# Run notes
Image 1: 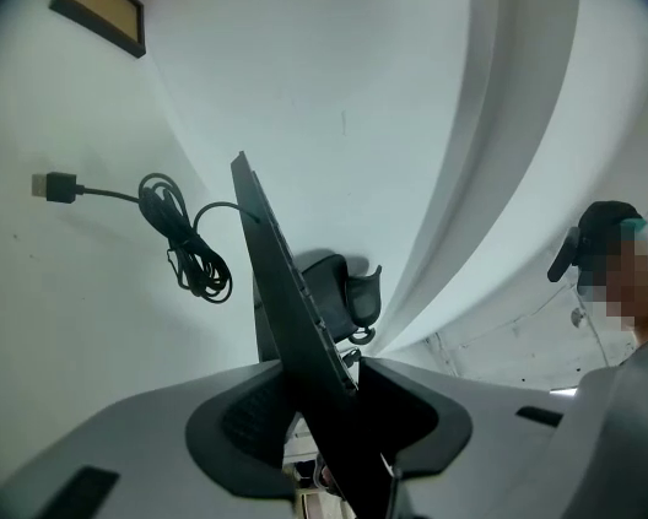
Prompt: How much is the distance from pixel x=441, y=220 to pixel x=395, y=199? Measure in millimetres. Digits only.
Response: 281

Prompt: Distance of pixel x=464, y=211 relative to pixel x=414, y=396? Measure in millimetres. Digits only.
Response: 840

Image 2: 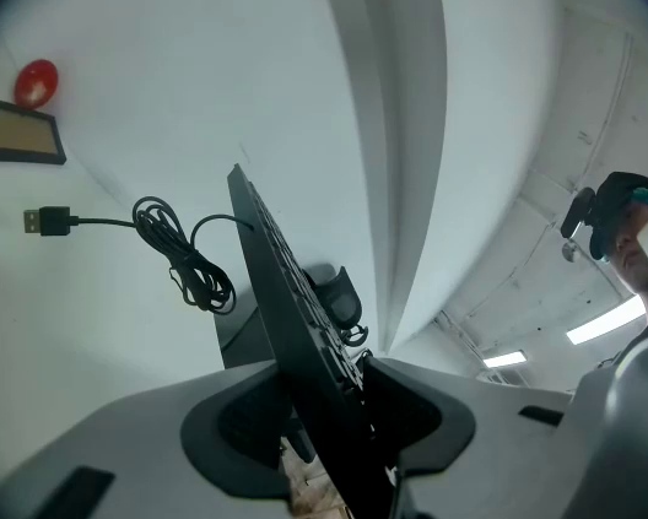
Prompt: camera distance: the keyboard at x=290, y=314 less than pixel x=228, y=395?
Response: no

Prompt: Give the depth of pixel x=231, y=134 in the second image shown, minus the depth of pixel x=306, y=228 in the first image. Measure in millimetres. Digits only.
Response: -238

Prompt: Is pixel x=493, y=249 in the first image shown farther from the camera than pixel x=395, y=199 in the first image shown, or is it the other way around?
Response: pixel x=493, y=249 in the first image shown

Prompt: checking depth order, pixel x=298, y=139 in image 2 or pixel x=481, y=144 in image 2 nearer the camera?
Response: pixel x=298, y=139 in image 2

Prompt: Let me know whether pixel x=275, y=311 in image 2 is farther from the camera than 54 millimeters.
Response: yes

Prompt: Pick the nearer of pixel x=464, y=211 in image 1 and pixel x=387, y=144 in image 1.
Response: pixel x=387, y=144 in image 1

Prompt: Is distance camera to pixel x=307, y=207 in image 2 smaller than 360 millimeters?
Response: no

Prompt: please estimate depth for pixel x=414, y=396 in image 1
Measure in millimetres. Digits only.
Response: 57

